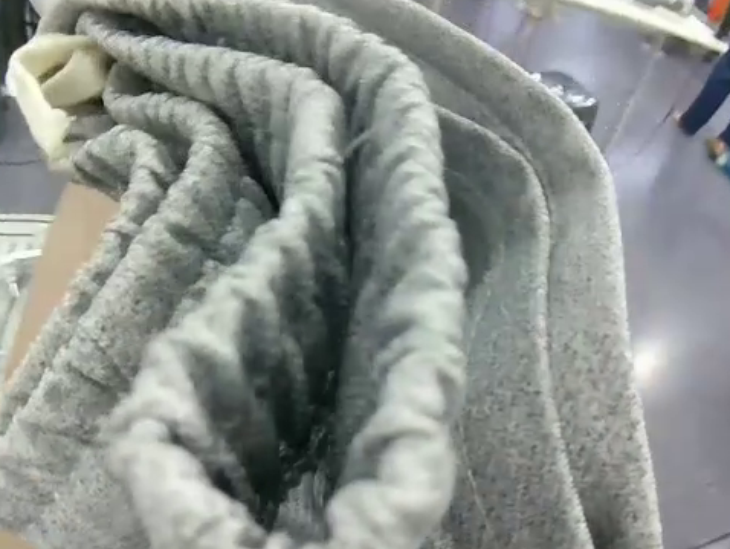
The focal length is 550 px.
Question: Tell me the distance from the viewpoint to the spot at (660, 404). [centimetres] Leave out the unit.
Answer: 160.5

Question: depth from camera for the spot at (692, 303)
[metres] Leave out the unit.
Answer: 1.937

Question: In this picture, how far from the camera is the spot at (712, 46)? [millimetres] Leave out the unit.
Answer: 1562

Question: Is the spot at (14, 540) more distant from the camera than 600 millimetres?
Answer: no

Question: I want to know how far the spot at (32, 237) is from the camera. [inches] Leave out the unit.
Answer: 28.1

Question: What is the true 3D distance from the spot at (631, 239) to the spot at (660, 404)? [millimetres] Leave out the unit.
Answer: 783

